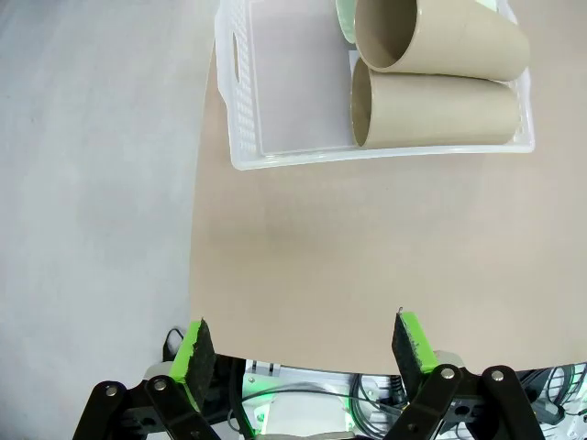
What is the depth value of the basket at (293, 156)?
Approx. 31.6 cm.

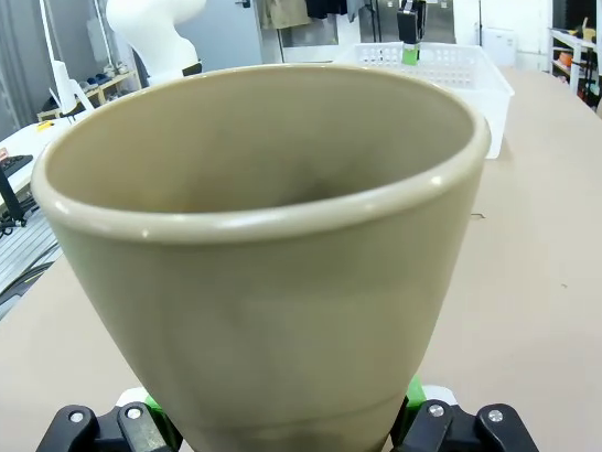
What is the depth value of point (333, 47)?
Approx. 368.6 cm.

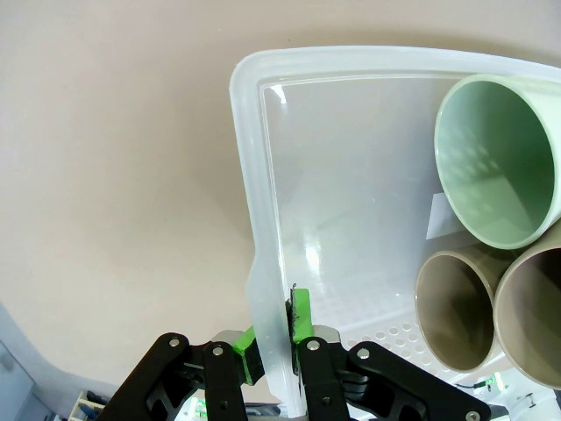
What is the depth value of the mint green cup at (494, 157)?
Approx. 15.7 cm.

